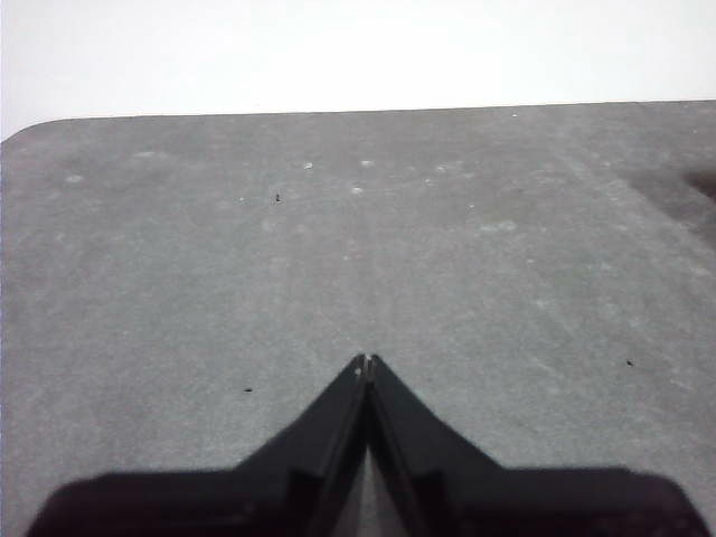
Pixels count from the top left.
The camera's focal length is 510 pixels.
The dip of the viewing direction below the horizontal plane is 33°.
